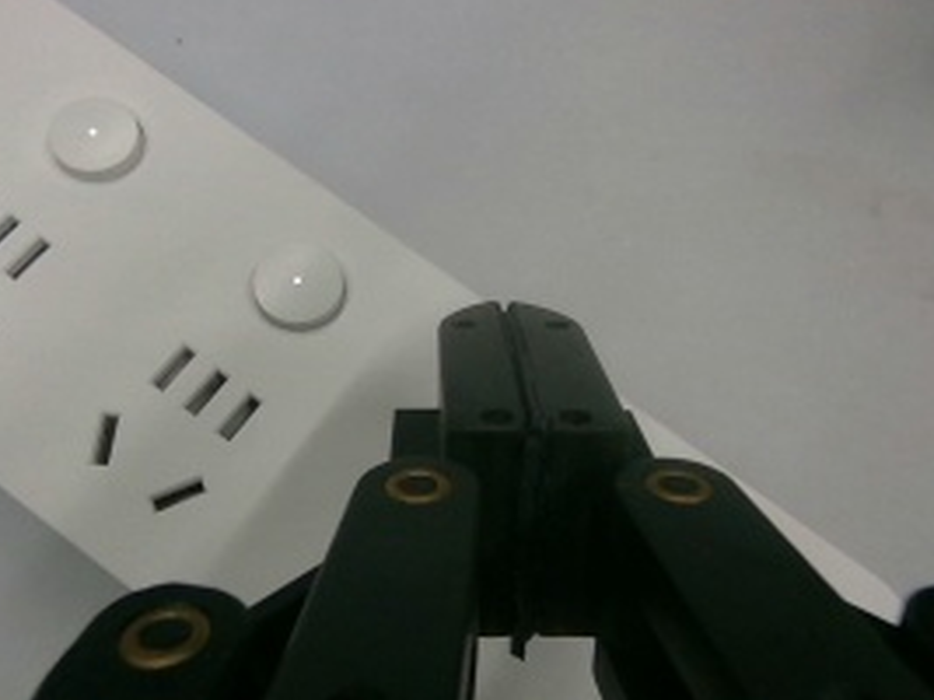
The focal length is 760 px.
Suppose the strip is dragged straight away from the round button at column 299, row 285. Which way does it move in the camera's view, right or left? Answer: left
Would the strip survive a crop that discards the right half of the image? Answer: yes
